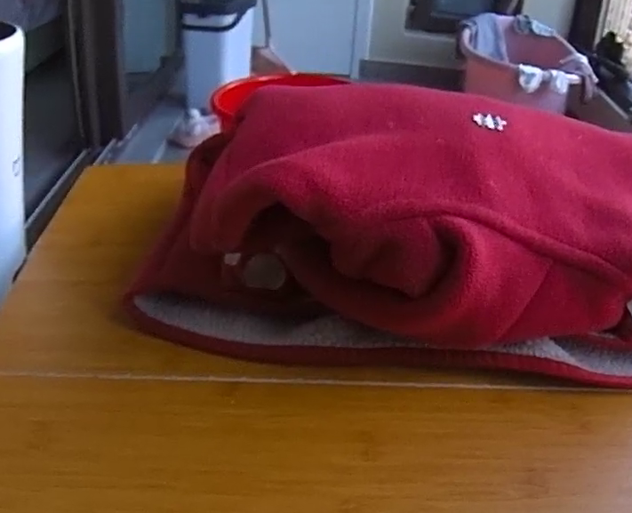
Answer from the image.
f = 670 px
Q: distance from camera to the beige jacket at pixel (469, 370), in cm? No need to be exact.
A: Not visible.
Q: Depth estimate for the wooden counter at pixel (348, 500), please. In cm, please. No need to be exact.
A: 28 cm.
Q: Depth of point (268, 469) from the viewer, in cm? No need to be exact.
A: 29 cm.
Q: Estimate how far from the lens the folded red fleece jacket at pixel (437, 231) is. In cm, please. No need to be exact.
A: 30 cm.
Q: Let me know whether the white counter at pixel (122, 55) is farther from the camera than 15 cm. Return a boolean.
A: Not in view.
